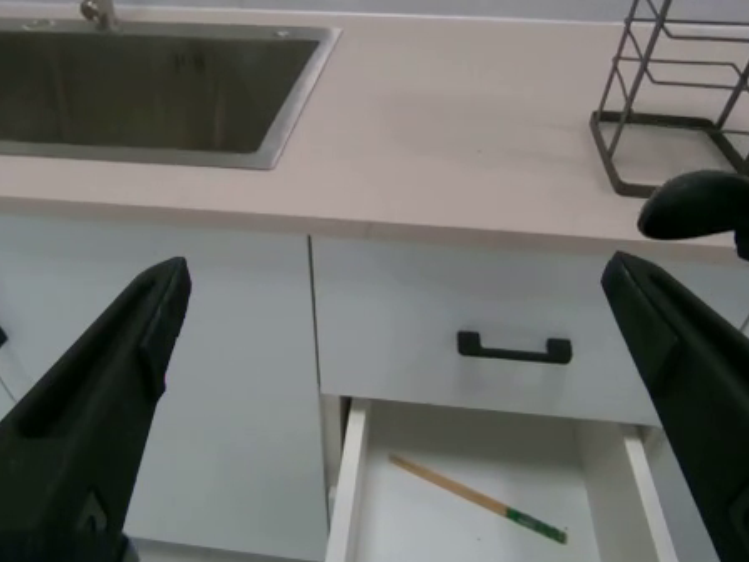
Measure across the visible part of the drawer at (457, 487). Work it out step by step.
Actual size ~ 32.4 cm
Edge pixels: (337, 487), (654, 487)
Size in the image = 654 - 337 = 317 px
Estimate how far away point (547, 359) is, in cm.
48.7
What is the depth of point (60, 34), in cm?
79.0
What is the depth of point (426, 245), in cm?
43.8
